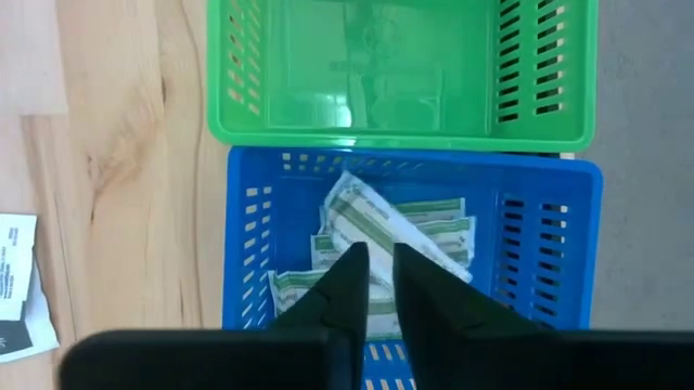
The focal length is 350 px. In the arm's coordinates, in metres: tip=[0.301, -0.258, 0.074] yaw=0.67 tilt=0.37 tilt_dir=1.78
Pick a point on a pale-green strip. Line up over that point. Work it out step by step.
Pale-green strip: pixel (374, 221)
Going straight down, the gripper lands at: (346, 230)
Gap right in the picture ~ 0.015 m
Gap up in the picture ~ 0.004 m
Picture right, in the arm's axes = (cos(yaw), sin(yaw)) = (cos(0.67), sin(0.67)) = (0.784, 0.621)
Picture up, in the arm's axes = (-sin(yaw), cos(yaw)) = (-0.621, 0.784)
Move = gap right * picture right + gap up * picture up = 0.015 * (0.784, 0.621) + 0.004 * (-0.621, 0.784) = (0.009, 0.012) m
Goal = tip + move = (0.301, -0.258) + (0.009, 0.012) = (0.310, -0.246) m
Distance to move = sqrt(0.009**2 + 0.012**2) = 0.015 m
Lined up to begin with (within 0.02 m)? 0.015 < 0.02, so yes
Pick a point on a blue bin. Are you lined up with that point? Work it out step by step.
Blue bin: pixel (542, 218)
Going straight down, the gripper lands at: (346, 230)
Gap right in the picture ~ 0.092 m
Gap up in the picture ~ 0.007 m
Picture right, in the arm's axes = (cos(yaw), sin(yaw)) = (cos(0.67), sin(0.67)) = (0.784, 0.621)
Picture up, in the arm's axes = (-sin(yaw), cos(yaw)) = (-0.621, 0.784)
Move = gap right * picture right + gap up * picture up = 0.092 * (0.784, 0.621) + 0.007 * (-0.621, 0.784) = (0.068, 0.063) m
Goal = tip + move = (0.301, -0.258) + (0.068, 0.063) = (0.369, -0.195) m
Distance to move = sqrt(0.068**2 + 0.063**2) = 0.093 m
Lined up (within 0.02 m)? 0.093 >= 0.02, so no
